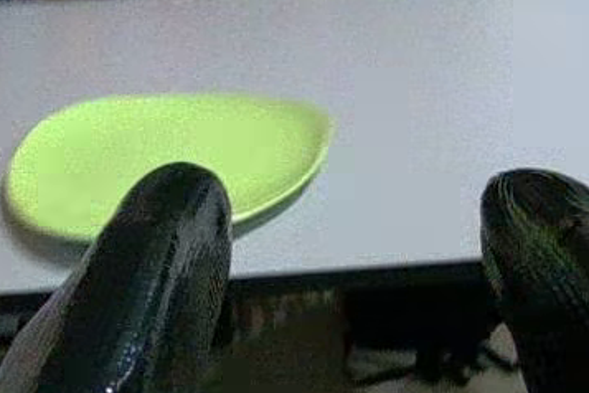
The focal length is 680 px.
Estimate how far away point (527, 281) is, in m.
0.084
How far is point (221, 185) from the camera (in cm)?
10.1
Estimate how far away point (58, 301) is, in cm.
6.8
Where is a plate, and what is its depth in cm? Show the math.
Location: (83, 156)
Opposite edges: (5, 179), (329, 143)
Apparent size = √((329 - 5)² + (179 - 143)²) = 326 px
Actual size ≈ 20.3 cm
Depth = focal length · actual size / apparent size = 680 · 20.3 / 326 = 42.3 cm
